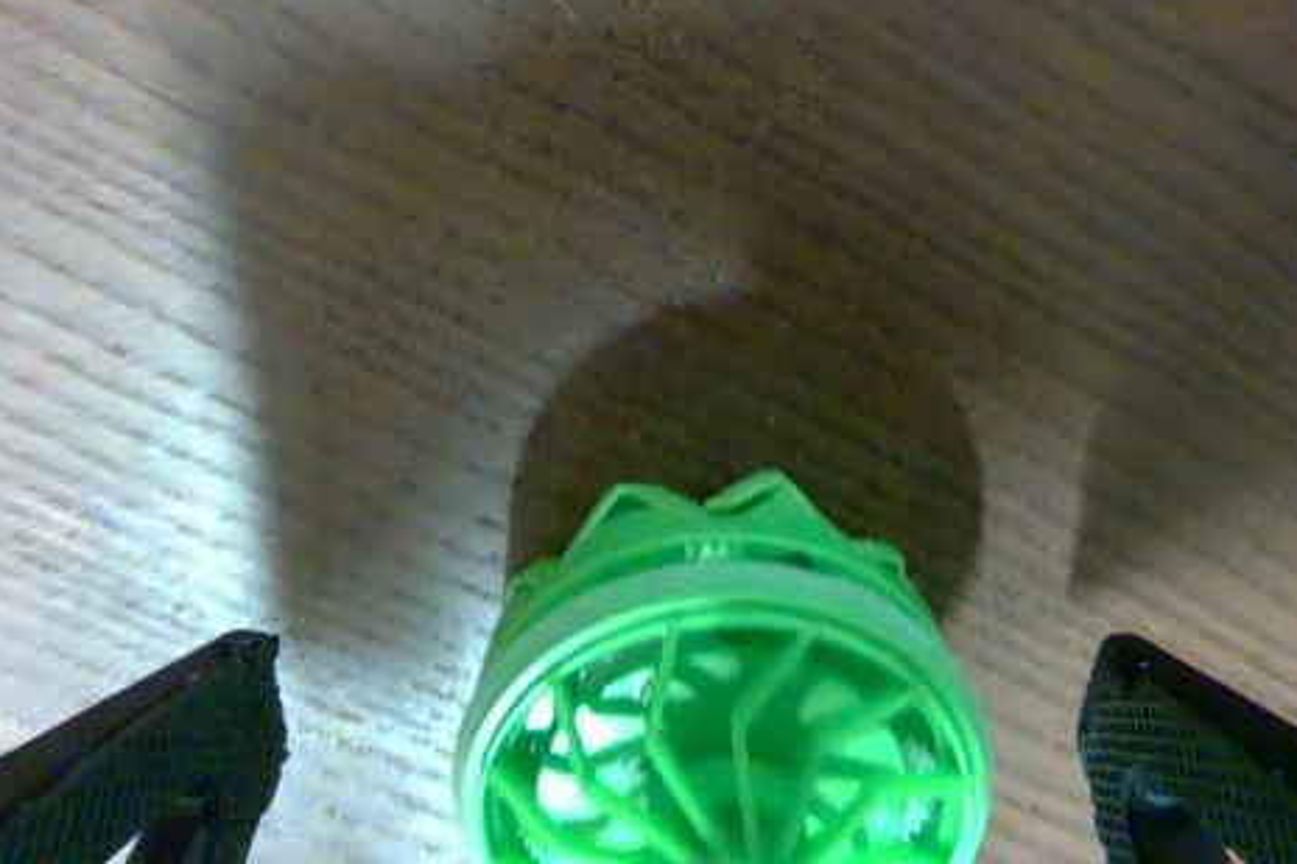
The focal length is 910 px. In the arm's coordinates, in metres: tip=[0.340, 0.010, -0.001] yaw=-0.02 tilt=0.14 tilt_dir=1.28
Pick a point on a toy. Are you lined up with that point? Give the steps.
Toy: pixel (722, 694)
Where the gripper would land: (659, 684)
Offset right in the image ≈ 0.005 m
Offset up in the image ≈ 0.009 m
Image right, in the arm's axes = (cos(yaw), sin(yaw)) = (cos(-0.02), sin(-0.02)) = (1.000, -0.020)
Image up, in the arm's axes = (-sin(yaw), cos(yaw)) = (0.020, 1.000)
Move = offset right × image right + offset up × image up = 0.005 × (1.000, -0.020) + 0.009 × (0.020, 1.000) = (0.005, 0.009) m
Target = tip + move = (0.340, 0.010) + (0.005, 0.009) = (0.345, 0.019) m
Length of the move = √(0.005² + 0.009²) = 0.010 m
Lined up (within 0.02 m)? 0.010 < 0.02, so yes
